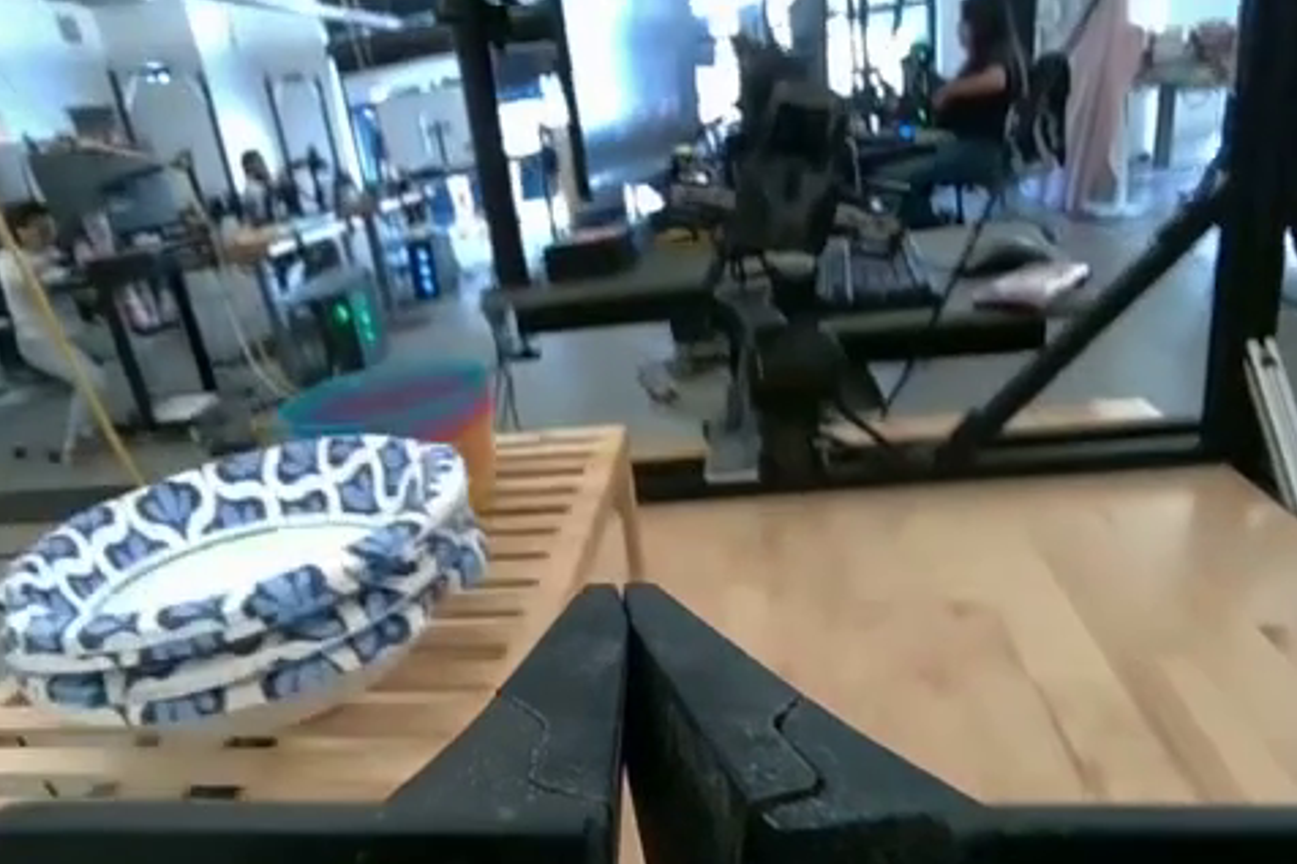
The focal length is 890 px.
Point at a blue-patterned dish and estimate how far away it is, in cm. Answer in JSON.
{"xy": [232, 546], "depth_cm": 40.3}
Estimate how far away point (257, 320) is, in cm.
389.8
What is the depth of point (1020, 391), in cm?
75.6
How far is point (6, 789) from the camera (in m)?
0.32
